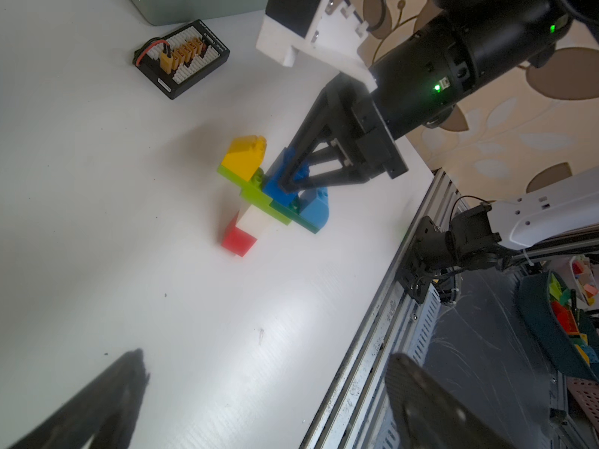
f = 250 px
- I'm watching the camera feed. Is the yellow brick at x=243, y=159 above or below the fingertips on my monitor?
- Above.
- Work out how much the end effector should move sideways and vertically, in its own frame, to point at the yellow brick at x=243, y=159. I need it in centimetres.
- 2.2 centimetres to the left and 3.0 centimetres up.
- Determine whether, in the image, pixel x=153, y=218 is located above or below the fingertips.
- Above.
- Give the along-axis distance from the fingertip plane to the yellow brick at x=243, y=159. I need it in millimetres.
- 177 millimetres.
